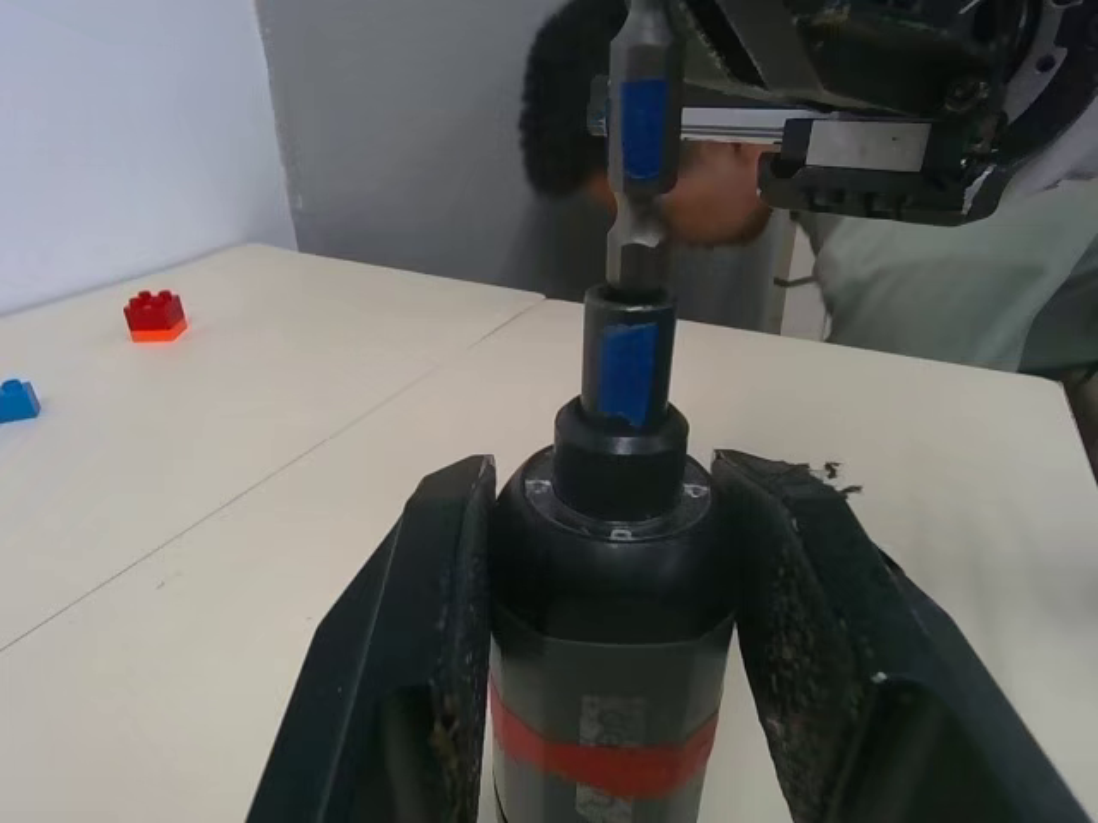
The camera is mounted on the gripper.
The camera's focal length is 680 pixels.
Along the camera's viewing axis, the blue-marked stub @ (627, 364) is 3in out.
